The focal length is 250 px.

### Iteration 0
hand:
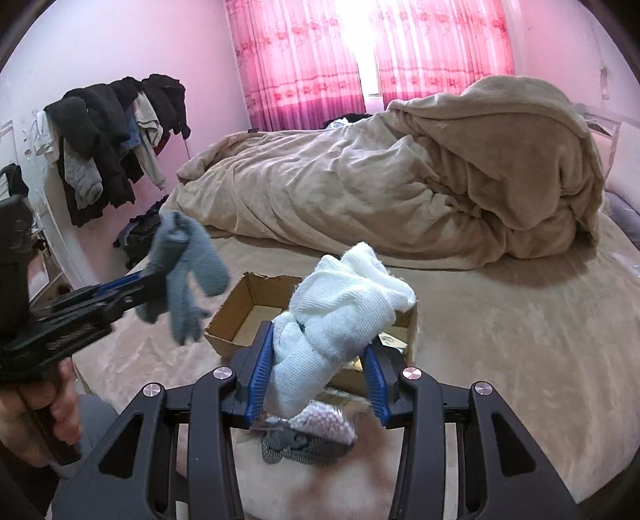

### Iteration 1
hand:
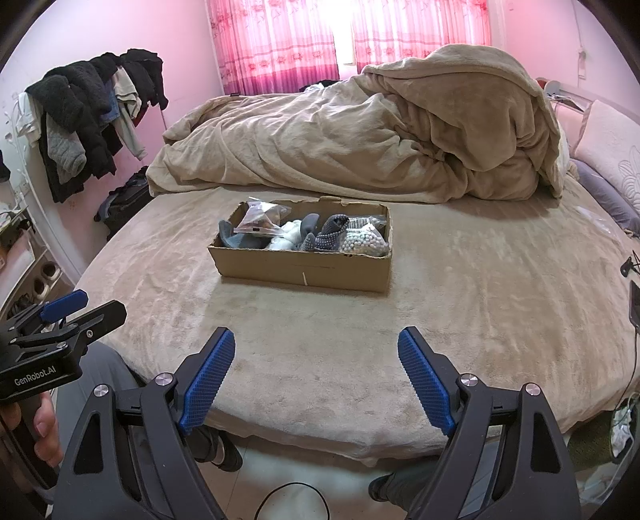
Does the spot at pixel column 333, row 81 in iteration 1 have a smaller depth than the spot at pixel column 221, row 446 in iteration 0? No.
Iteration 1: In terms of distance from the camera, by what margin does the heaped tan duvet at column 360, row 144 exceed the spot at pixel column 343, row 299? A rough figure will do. 0.12 m.
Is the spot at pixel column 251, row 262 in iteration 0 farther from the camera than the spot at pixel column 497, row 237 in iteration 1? Yes.
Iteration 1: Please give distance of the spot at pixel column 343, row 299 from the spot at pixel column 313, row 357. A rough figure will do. 0.09 m.
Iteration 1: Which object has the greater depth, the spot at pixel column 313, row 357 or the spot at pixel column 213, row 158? The spot at pixel column 213, row 158.
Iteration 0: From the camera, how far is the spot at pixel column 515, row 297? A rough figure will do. 0.33 m.
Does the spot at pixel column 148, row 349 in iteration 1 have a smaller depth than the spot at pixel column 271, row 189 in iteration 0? Yes.
